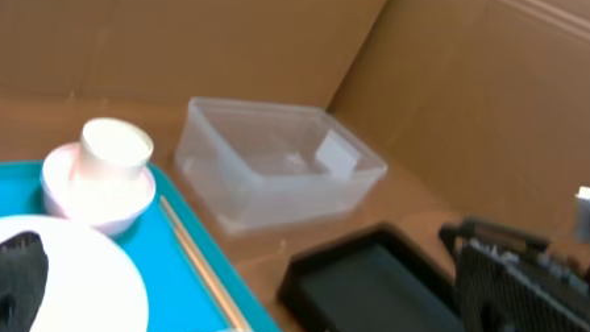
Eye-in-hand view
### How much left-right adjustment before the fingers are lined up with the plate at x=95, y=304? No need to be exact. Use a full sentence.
The left/right gap between the gripper fingers and the plate measures 5 inches left.

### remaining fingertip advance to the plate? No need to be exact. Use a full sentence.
Moving straight along its axis, the tool tip reaches the level of the plate after 7 inches.

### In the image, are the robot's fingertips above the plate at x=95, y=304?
Yes.

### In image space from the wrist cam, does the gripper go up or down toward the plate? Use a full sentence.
In the gripper's camera frame, the direction toward the plate is down.

